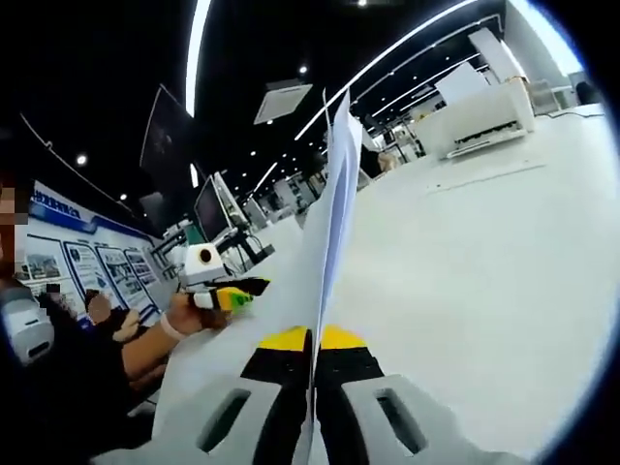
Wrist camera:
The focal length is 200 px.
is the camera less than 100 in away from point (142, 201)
yes
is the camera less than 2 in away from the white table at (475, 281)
no
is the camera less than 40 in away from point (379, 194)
yes
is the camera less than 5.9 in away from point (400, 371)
yes
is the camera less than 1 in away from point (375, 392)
no
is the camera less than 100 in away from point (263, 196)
no
